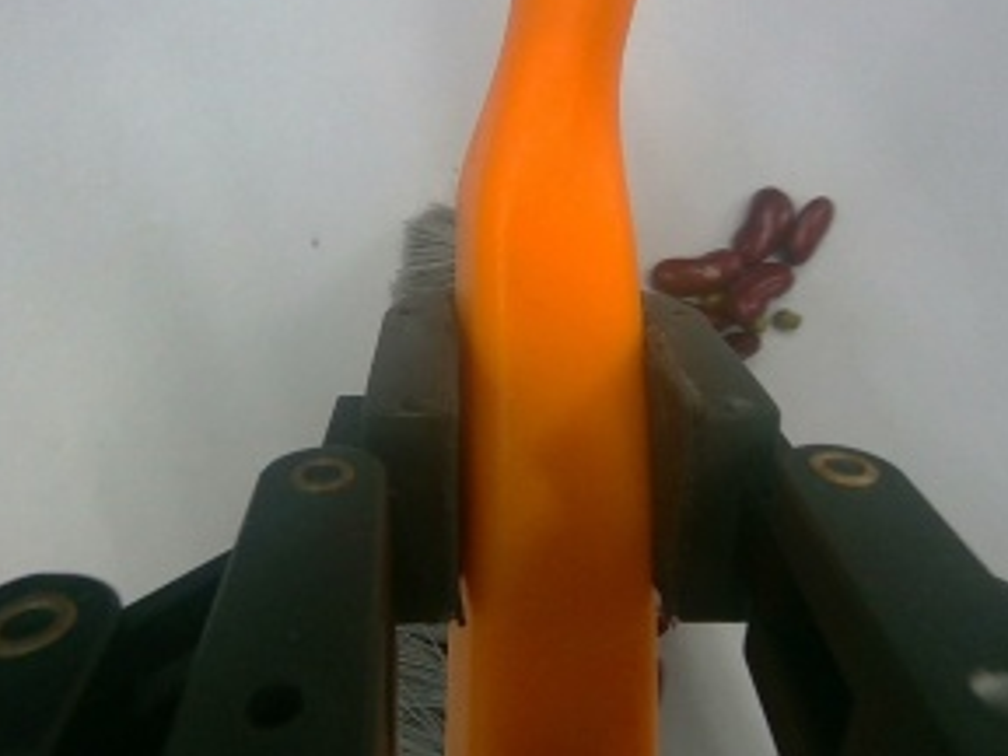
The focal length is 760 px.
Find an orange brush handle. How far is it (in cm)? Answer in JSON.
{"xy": [554, 295], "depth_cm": 8.0}
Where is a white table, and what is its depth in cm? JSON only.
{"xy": [57, 208], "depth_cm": 17.5}
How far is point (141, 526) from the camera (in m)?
0.158
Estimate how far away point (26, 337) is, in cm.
17.0
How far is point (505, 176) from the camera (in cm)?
7.9
